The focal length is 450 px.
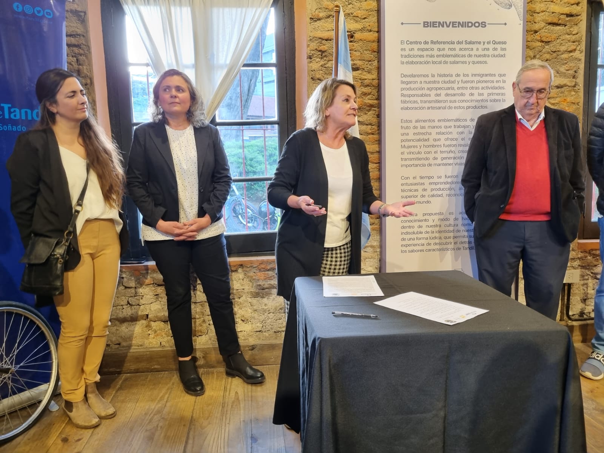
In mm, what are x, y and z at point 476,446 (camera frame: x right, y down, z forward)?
(467, 588, 1195)

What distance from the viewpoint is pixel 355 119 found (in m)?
2.13

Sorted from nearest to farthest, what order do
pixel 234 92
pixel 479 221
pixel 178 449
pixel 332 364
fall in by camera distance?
pixel 332 364 < pixel 178 449 < pixel 479 221 < pixel 234 92

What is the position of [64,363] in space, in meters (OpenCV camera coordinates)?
(-1.10, 0.64, 2.07)

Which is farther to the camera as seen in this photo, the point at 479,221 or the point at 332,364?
the point at 479,221

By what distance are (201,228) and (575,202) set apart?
1.97 metres

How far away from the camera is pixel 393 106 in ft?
8.82

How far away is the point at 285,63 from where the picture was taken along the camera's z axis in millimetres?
2857

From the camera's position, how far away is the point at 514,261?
2.41m

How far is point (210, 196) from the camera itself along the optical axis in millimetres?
2387

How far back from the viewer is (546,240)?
2359 millimetres

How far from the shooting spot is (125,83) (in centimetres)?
276

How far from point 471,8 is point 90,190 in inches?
94.2

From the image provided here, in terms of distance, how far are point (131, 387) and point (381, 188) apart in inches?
74.3

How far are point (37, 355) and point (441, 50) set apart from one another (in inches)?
111

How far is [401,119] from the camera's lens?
2.71 metres

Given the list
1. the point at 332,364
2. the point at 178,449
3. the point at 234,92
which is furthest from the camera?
the point at 234,92

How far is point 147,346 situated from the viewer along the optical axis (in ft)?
9.11

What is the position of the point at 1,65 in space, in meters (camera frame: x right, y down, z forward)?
(-1.37, -0.73, 2.04)

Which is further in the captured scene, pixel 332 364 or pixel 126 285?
pixel 126 285

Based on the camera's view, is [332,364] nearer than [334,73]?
Yes

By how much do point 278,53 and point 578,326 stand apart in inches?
108

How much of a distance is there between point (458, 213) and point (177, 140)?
5.70ft
